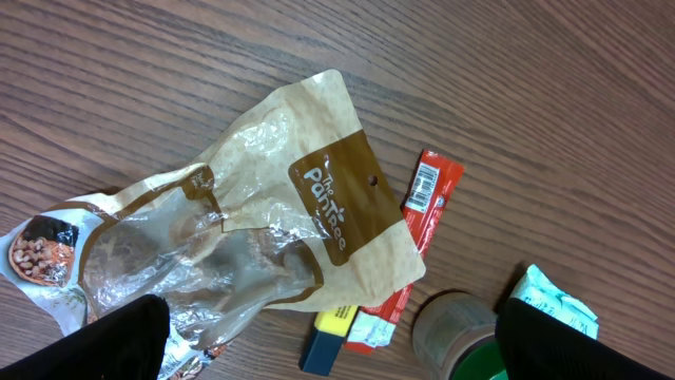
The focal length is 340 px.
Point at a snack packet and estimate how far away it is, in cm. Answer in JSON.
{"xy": [251, 231], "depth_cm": 20.6}
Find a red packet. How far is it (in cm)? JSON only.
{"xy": [439, 172], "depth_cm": 24.1}
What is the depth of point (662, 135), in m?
0.27
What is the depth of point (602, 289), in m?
0.29
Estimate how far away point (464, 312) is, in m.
0.23
